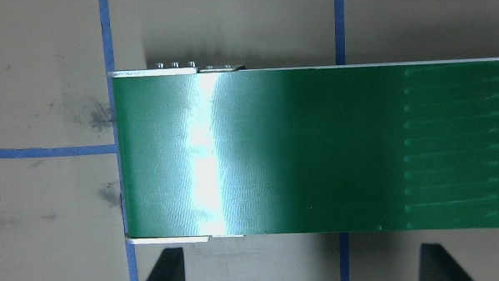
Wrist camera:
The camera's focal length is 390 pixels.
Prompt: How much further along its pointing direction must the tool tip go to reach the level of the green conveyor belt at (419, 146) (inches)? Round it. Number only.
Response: 7

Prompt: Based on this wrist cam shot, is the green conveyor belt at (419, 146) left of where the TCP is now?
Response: No

